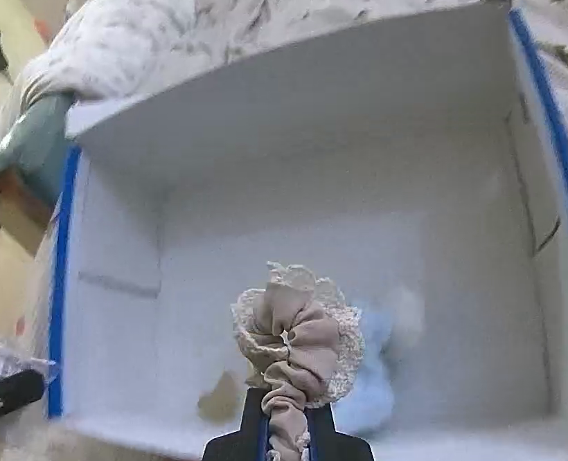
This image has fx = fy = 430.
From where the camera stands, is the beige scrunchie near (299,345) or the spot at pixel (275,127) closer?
beige scrunchie near (299,345)
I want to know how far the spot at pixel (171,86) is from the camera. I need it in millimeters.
270
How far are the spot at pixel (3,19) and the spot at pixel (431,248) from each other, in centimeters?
371.9
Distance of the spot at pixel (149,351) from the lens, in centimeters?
35.7
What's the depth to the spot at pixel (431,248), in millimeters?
282
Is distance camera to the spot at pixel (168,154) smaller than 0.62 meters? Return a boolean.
true
